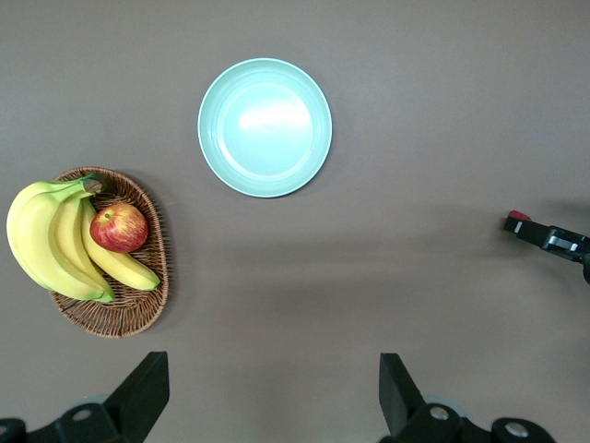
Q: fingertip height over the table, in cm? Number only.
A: 40.9
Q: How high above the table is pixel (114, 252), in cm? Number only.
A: 4.7
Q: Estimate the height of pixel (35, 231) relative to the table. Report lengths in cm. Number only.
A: 11.0
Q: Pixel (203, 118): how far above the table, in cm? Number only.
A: 2.0
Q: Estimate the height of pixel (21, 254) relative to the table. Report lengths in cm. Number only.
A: 10.6
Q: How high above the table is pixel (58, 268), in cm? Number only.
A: 10.0
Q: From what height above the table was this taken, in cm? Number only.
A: 55.9
